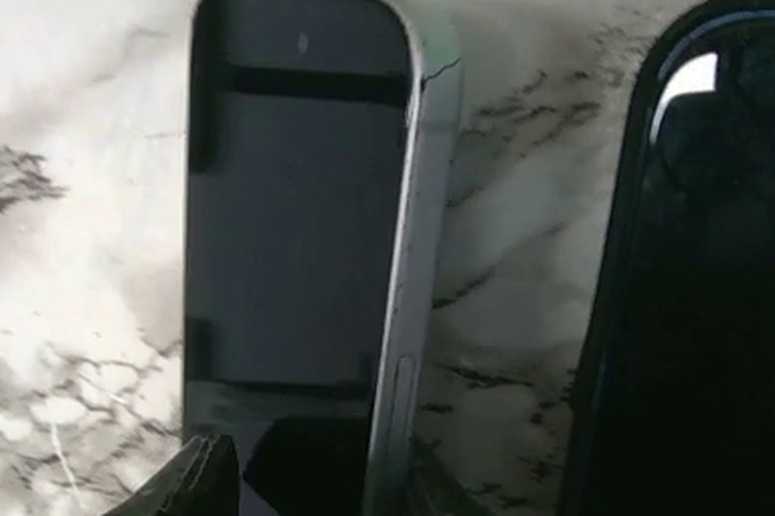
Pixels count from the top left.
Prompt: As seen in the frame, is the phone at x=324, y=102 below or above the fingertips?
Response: The phone at x=324, y=102 appears above the fingertips in the frame.

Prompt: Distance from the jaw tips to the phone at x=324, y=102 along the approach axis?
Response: 28 mm or so.

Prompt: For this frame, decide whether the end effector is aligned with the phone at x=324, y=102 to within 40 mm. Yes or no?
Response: no

